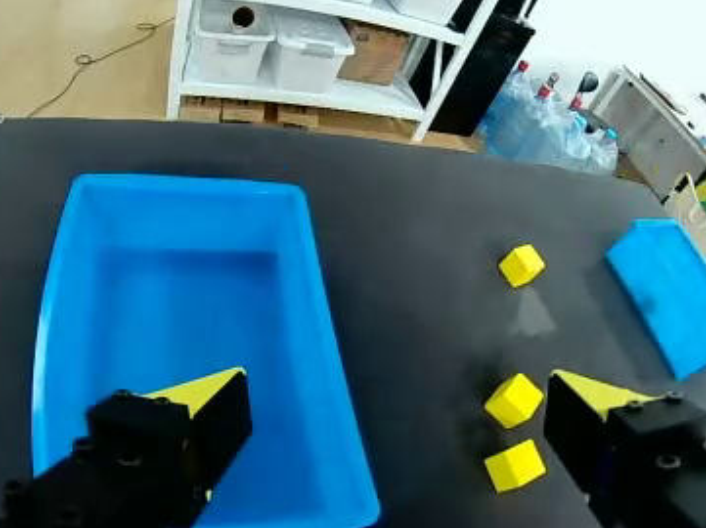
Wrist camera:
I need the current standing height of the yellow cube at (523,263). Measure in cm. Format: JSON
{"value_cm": 3.0}

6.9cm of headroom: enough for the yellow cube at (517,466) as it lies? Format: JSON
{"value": true}

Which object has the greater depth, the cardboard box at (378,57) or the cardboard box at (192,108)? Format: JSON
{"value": "cardboard box at (378,57)"}

